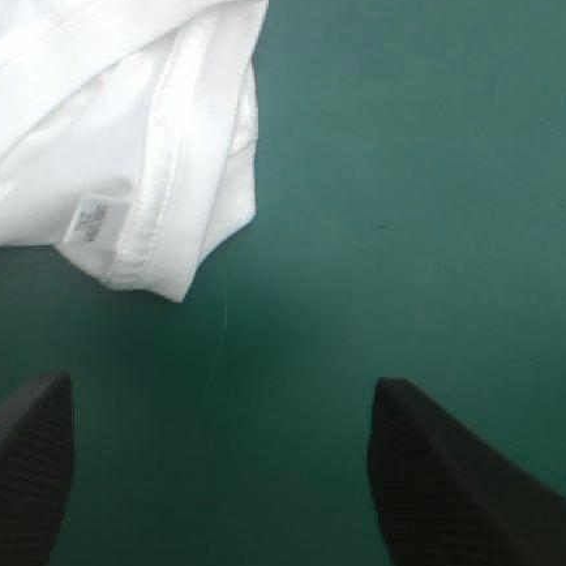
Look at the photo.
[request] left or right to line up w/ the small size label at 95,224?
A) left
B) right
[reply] A
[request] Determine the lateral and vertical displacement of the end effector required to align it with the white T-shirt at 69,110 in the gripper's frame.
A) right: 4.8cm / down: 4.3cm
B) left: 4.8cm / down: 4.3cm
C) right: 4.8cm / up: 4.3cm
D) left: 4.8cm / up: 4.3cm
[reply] D
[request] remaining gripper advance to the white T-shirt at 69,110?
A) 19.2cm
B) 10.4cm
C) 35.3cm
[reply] B
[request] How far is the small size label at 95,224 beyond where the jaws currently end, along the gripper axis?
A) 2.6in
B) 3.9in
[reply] A
